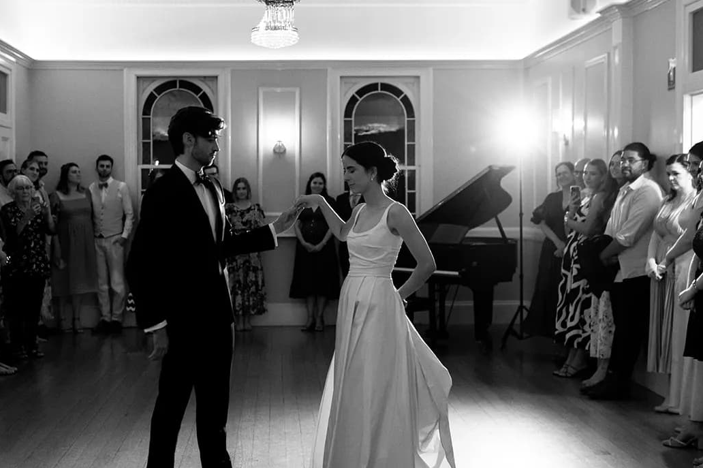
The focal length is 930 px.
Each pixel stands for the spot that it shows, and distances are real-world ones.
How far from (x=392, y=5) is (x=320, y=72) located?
1.12 meters

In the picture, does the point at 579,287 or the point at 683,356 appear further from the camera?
the point at 579,287

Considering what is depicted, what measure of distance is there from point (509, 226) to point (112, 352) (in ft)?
15.3

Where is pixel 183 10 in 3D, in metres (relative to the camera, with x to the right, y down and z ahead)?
(-1.89, -2.52, 10.38)

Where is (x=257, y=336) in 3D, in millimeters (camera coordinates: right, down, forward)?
(-948, 1038, 9425)

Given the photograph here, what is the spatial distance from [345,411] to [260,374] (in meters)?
3.65

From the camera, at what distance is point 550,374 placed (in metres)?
7.39

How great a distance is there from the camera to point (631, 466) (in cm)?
485

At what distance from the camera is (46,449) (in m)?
5.08

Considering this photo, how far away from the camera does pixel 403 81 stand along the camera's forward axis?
10.6 meters

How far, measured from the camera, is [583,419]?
19.4 feet

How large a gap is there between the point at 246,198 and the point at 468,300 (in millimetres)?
2783

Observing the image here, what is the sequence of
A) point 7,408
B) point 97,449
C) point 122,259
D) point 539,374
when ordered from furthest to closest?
point 122,259 → point 539,374 → point 7,408 → point 97,449

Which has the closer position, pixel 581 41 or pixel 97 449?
pixel 97 449

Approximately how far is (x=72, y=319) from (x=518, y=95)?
5503mm

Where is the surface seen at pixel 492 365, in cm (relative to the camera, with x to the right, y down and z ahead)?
(116, 108, 779)

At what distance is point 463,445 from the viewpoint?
5.27 meters

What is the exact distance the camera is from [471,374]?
7405 millimetres

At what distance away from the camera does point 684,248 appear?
543 cm

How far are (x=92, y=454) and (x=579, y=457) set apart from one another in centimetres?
260

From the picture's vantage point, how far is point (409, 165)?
1065 cm

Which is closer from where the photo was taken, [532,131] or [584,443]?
[584,443]

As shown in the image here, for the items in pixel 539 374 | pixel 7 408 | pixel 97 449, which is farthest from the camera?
pixel 539 374
